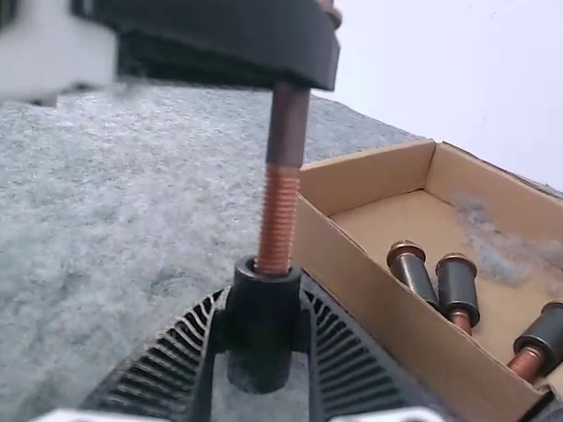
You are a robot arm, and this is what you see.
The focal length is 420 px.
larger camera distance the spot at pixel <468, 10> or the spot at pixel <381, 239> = the spot at pixel <468, 10>
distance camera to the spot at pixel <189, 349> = 9.4 centimeters
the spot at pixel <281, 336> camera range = 11.0 centimeters
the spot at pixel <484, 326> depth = 20.6 centimeters
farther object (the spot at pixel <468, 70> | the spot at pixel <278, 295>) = the spot at pixel <468, 70>
